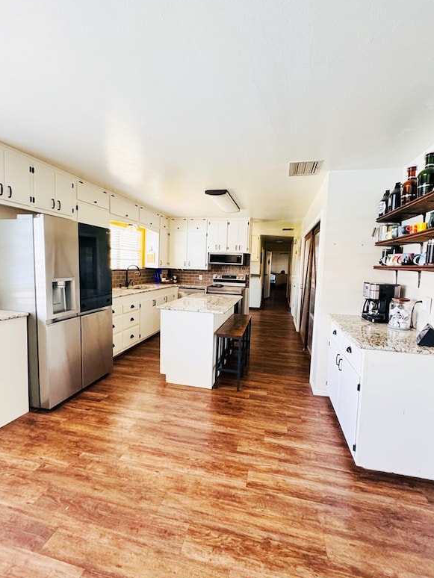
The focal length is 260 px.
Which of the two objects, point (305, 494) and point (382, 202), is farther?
point (382, 202)

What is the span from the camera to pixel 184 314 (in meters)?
3.05

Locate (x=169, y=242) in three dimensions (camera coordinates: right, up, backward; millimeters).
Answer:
(-1075, 1081, -6012)

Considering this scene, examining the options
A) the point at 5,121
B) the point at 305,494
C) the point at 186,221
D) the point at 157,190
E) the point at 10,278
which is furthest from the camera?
the point at 186,221

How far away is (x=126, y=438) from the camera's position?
7.01ft

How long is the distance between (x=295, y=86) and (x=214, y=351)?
8.26 feet

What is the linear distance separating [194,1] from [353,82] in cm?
92

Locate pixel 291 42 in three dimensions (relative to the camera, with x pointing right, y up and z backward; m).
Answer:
(0.34, 1.13, -1.16)

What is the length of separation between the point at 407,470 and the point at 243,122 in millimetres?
2650

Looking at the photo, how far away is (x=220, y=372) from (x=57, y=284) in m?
2.16

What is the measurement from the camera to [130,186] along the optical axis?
142 inches

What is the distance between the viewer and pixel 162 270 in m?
6.20

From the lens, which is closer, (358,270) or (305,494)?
(305,494)

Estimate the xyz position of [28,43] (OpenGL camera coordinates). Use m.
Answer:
(-0.90, 1.18, -1.26)

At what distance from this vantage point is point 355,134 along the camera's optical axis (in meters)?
1.94

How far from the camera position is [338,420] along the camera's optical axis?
226cm

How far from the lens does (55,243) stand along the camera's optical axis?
2.44 metres

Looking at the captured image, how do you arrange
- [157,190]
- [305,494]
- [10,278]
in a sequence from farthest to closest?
[157,190]
[10,278]
[305,494]

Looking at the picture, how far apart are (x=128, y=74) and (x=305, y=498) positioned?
2672mm

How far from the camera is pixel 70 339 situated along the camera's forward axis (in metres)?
2.67

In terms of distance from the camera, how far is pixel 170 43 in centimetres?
121

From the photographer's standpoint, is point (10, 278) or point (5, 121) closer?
point (5, 121)

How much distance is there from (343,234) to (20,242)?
123 inches
